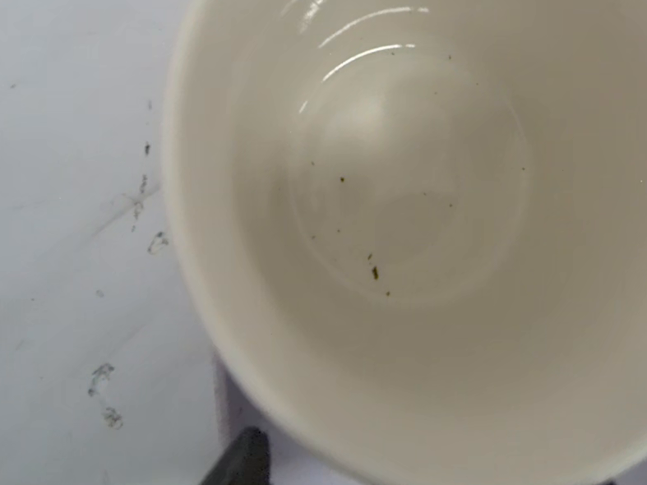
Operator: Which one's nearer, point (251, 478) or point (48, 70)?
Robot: Point (251, 478)
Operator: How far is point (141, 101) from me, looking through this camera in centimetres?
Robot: 15.8 centimeters
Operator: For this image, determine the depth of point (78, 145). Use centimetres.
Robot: 15.9 centimeters
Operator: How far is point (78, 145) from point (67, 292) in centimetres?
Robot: 3.6 centimeters
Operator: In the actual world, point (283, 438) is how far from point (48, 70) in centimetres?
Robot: 11.2 centimeters
